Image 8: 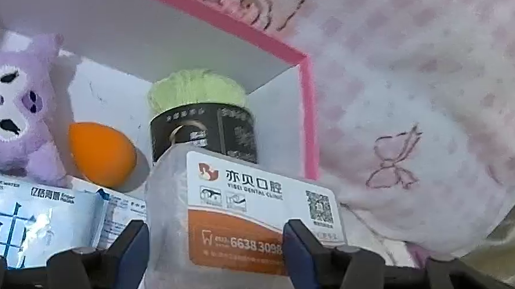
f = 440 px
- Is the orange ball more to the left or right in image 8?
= left
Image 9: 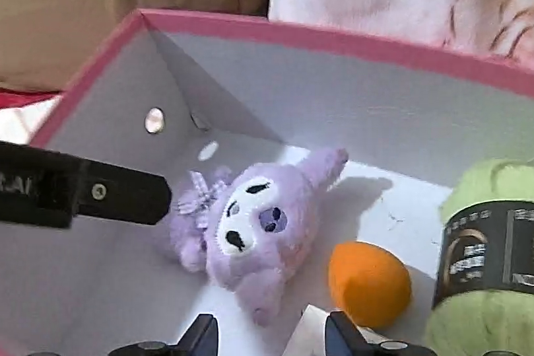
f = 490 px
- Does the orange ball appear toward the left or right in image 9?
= right
